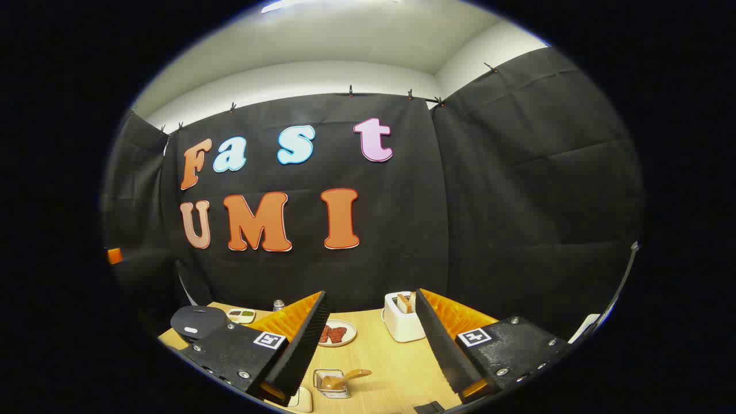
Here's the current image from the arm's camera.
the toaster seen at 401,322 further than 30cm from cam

yes

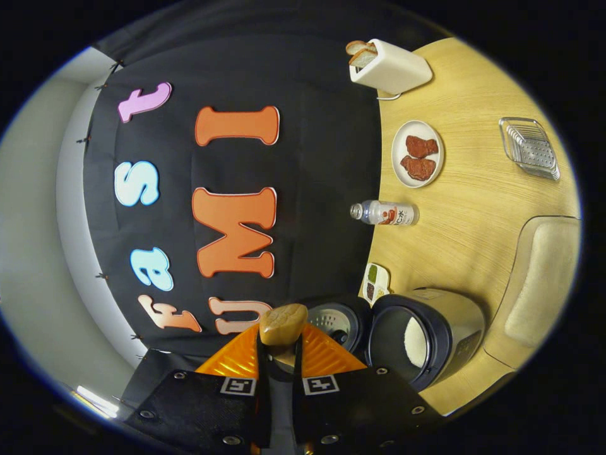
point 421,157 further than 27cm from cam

yes

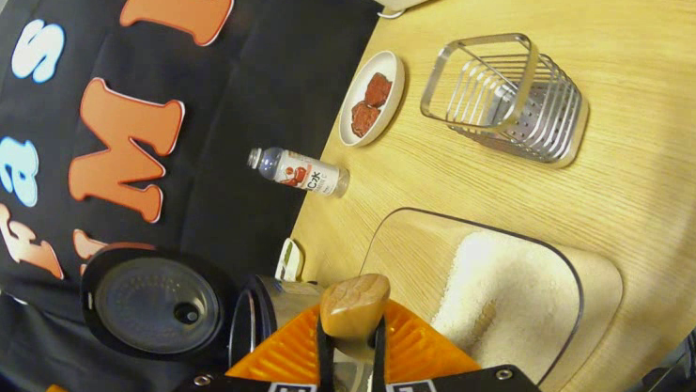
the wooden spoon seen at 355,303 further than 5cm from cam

yes

